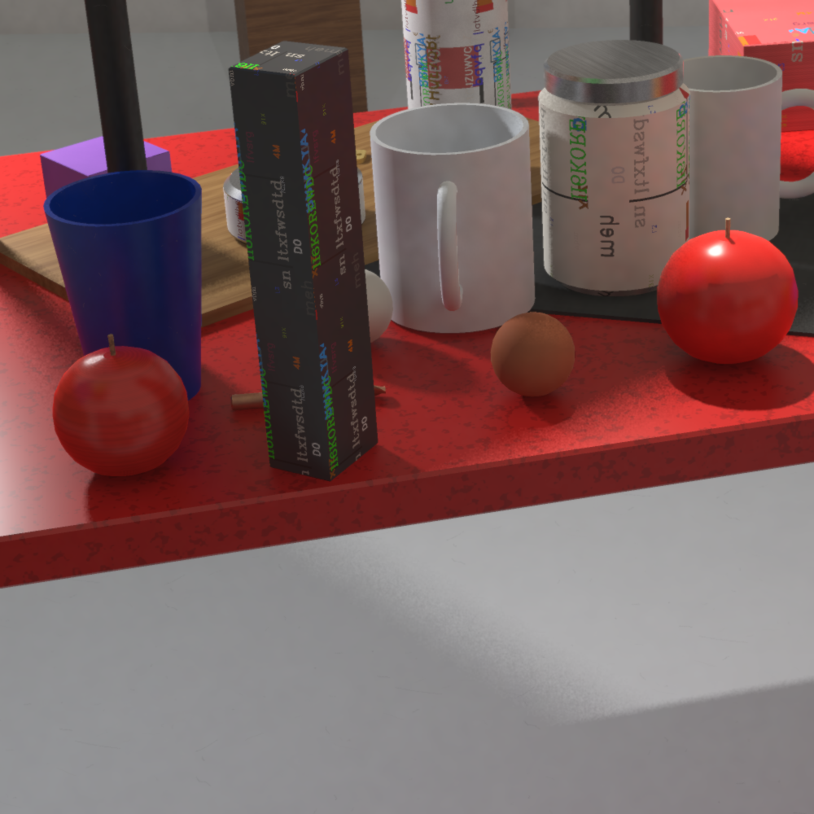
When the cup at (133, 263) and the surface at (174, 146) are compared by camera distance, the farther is the surface at (174, 146).
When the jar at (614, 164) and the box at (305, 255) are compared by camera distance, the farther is the jar.
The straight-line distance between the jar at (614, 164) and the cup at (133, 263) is 27.1cm.
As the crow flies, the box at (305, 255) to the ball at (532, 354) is 14.9cm.
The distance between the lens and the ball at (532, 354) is 99.0cm.
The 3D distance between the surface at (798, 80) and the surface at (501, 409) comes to 45.3cm.
